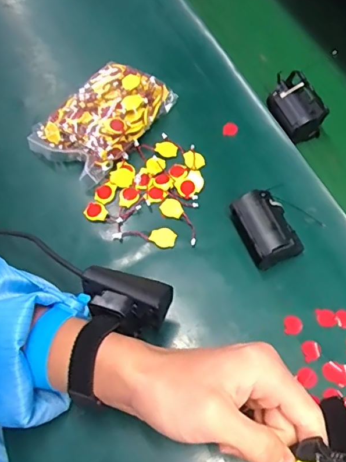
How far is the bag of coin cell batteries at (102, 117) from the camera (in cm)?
49.5
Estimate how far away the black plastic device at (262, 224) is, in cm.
42.1
